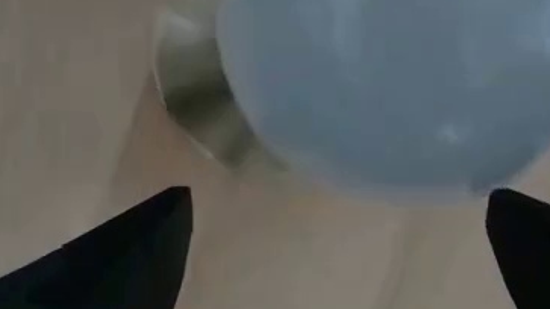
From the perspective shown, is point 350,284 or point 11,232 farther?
point 350,284

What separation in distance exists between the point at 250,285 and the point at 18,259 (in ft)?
0.321

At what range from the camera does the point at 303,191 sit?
0.745 feet

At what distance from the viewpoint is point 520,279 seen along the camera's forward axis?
93 mm

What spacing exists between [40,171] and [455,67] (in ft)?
0.605

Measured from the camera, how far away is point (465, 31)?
6.7cm

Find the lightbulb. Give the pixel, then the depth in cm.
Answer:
(415, 18), 6.7 cm

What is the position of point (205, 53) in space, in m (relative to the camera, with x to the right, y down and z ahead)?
(-0.029, -0.043, 0.207)

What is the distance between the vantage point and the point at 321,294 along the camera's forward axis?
234mm

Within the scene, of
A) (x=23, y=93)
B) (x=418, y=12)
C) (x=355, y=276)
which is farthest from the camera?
(x=355, y=276)

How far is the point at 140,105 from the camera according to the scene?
21.0cm

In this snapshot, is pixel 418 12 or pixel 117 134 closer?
pixel 418 12

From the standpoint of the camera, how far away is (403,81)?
7.0 cm

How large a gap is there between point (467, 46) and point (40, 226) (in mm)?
193

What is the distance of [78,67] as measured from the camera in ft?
0.666

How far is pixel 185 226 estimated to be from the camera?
0.349ft

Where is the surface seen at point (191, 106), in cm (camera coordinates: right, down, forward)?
(-3.5, -2.1, 20.9)
